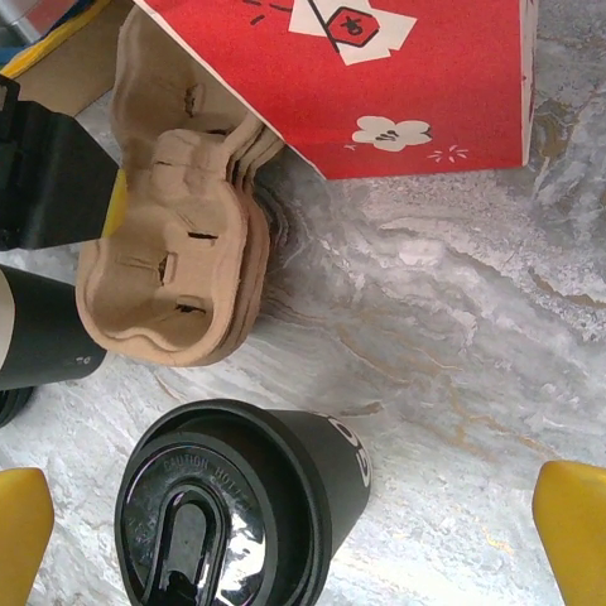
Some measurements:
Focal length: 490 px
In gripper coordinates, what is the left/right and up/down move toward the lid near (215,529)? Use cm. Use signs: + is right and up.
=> [-2.6, -6.8]
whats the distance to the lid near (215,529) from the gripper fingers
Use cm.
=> 8.7
